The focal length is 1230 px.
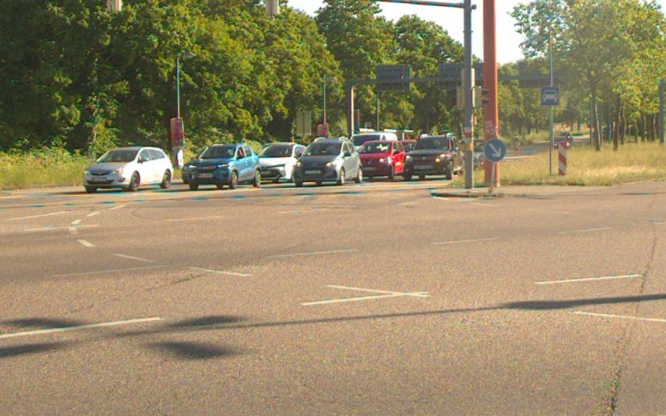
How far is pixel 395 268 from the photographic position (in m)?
14.2

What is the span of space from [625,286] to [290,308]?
363 centimetres

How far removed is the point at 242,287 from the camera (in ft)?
40.3

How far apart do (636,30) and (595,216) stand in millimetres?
52993

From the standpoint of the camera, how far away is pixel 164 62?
218 ft

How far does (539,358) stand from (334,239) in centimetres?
972

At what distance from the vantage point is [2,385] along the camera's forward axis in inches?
296

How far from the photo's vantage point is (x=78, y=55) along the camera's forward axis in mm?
57009

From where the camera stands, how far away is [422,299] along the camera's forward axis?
11.3m

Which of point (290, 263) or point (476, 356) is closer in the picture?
point (476, 356)

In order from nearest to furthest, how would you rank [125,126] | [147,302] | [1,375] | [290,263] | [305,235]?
[1,375], [147,302], [290,263], [305,235], [125,126]

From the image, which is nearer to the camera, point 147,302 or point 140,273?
point 147,302

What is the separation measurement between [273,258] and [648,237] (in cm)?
634

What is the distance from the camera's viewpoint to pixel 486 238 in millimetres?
18081

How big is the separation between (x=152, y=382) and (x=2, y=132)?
50.6 metres

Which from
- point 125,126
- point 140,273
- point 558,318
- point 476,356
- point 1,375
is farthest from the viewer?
point 125,126

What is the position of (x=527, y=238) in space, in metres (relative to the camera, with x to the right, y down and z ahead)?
(2.84, 0.43, 17.97)

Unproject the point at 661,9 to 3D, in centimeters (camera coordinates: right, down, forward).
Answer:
(1881, -1082, 6944)

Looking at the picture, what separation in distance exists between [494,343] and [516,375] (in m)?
1.15

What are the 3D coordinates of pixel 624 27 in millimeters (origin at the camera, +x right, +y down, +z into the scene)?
(16850, -9955, 70086)

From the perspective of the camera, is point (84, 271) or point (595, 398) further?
point (84, 271)

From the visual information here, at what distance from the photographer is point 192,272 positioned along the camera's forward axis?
45.5 ft

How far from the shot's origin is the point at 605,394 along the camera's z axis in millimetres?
7261
